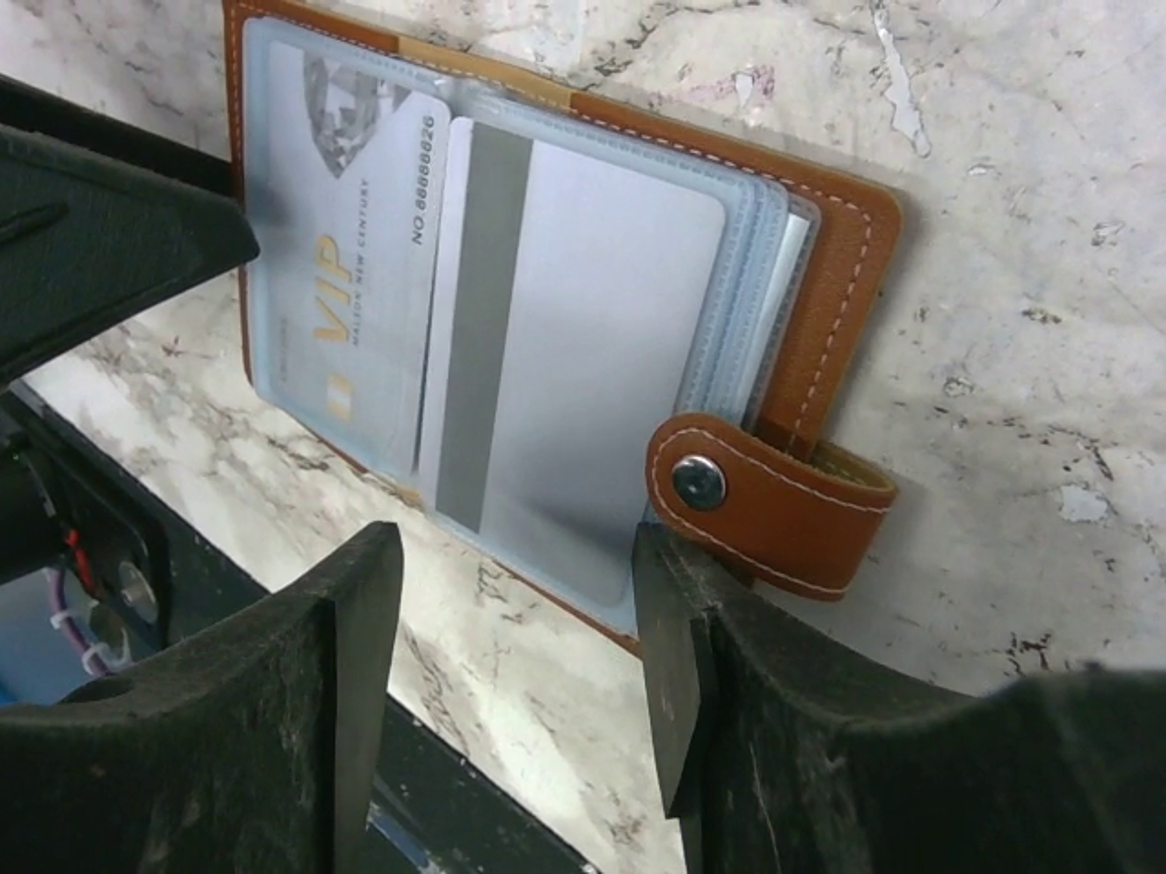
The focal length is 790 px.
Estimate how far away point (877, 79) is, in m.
0.108
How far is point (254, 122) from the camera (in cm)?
17.9
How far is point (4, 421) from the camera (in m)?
0.388
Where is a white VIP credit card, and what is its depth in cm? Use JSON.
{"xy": [580, 241], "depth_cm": 13.7}
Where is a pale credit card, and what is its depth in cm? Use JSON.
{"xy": [343, 192], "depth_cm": 16.8}
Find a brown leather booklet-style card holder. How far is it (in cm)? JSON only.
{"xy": [762, 490], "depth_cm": 12.5}
